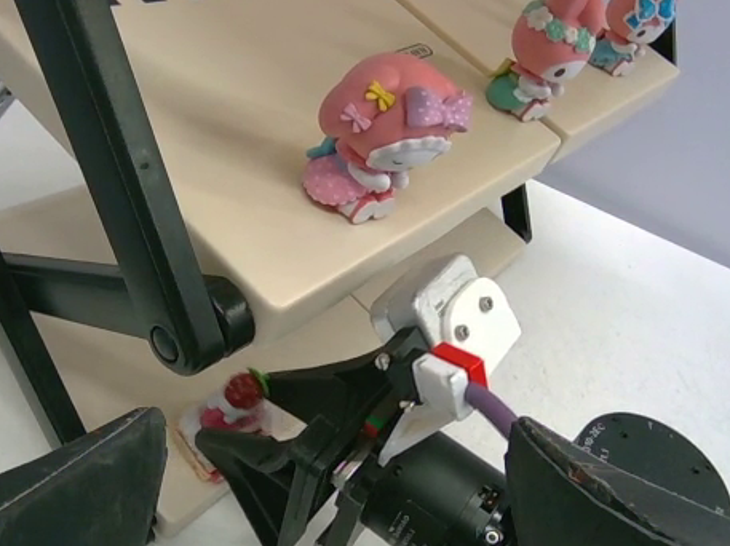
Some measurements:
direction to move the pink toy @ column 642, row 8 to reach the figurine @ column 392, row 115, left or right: left
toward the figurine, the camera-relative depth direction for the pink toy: closer
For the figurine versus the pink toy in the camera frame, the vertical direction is down.
